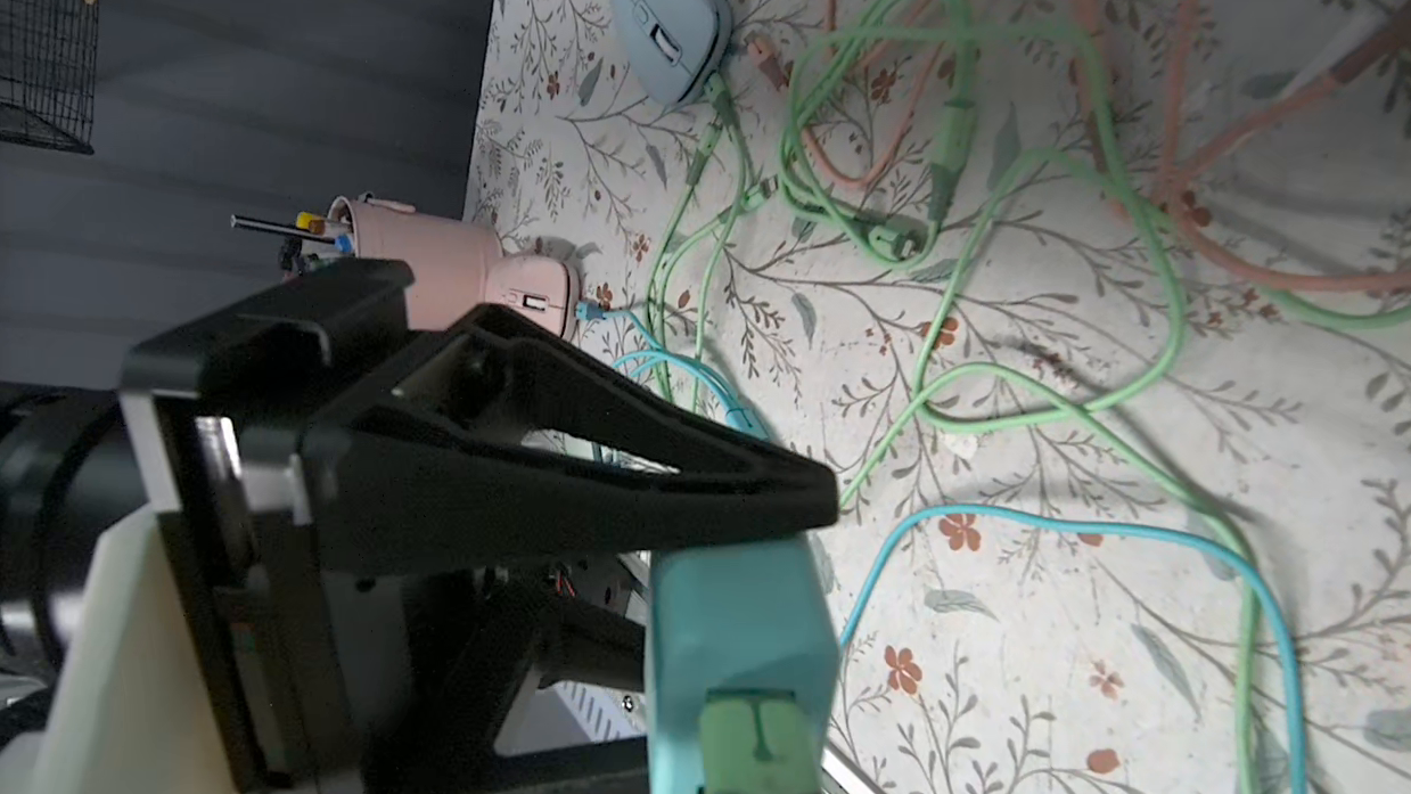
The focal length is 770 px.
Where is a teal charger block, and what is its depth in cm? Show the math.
Position in the image: (738, 631)
Edges: (647, 693), (834, 686)
Size in pixels = sqrt((834 - 647)^2 + (693 - 686)^2) = 187 px
Actual size: about 2.6 cm
Distance = focal length * actual size / size in pixels = 770 * 2.6 / 187 = 10.7 cm
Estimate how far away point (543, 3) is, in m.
0.560
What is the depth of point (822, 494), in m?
0.124
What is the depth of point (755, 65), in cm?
38.5
